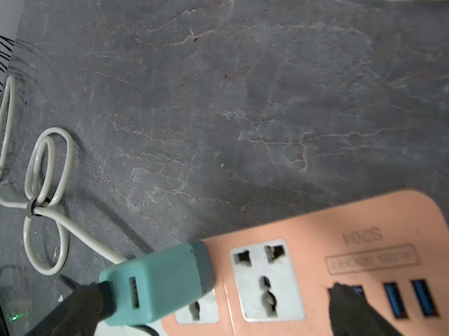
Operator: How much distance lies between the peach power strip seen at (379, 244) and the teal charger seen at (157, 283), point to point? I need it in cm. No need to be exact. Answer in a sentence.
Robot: The peach power strip seen at (379, 244) and the teal charger seen at (157, 283) sit about 10 centimeters from each other.
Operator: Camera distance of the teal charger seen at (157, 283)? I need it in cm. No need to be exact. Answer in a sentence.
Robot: The picture puts the teal charger seen at (157, 283) at a depth of 12 centimeters.
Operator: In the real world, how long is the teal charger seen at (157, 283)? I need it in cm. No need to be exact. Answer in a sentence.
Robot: The actual length of the teal charger seen at (157, 283) is close to 5 centimeters.
